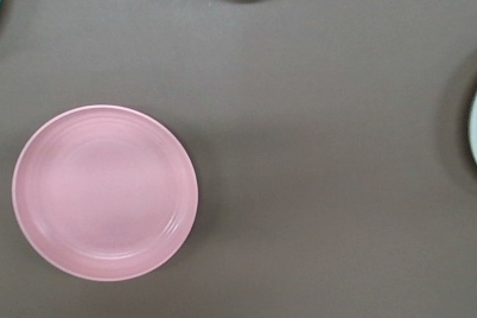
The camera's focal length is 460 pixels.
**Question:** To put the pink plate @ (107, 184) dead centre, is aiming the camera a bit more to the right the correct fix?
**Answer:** No.

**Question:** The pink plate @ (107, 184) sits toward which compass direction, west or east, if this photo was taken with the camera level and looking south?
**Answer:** East.

